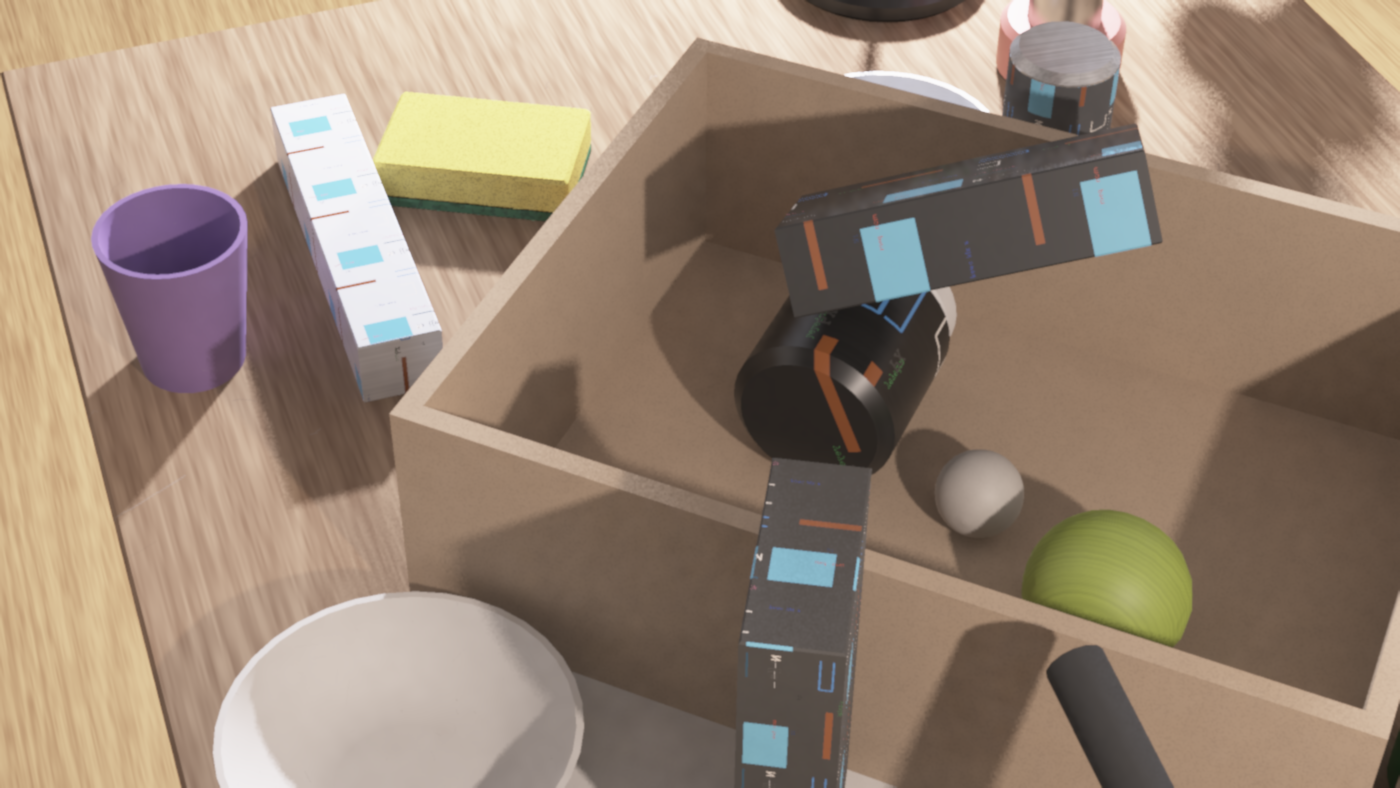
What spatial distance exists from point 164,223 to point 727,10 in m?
0.403

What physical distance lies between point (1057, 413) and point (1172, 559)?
16.8 centimetres

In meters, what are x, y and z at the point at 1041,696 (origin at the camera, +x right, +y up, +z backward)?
(0.128, -0.114, -0.853)

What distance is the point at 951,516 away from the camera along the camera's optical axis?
1.007 meters

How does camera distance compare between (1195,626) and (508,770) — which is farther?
(1195,626)

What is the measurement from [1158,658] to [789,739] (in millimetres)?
142

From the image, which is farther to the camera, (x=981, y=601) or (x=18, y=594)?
(x=18, y=594)

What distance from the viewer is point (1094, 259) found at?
1.084 metres

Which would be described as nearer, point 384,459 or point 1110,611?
point 1110,611

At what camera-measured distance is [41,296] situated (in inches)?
83.89

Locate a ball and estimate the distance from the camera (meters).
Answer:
(979, 493), 0.998 meters

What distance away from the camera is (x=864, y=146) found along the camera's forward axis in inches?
43.30

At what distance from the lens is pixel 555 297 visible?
1.013 metres

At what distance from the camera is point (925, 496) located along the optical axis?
104.4 centimetres

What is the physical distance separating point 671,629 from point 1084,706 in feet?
0.668

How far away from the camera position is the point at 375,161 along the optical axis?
1.191 m

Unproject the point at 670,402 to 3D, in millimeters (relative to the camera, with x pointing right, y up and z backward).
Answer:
(-14, -4, -1090)

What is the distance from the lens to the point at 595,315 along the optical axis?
1066 mm
